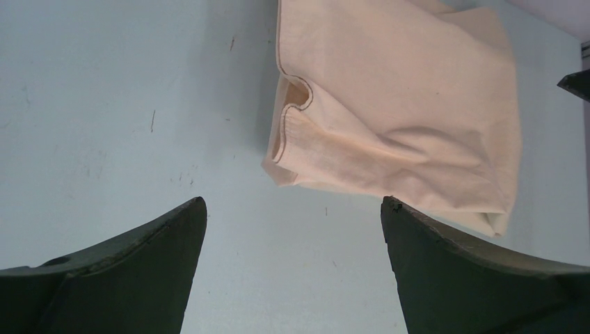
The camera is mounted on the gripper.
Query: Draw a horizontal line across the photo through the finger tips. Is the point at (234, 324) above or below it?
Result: below
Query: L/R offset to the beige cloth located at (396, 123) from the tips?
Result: right by 144 millimeters
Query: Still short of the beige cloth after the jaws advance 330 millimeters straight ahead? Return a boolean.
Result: false
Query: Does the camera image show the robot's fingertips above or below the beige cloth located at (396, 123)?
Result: below
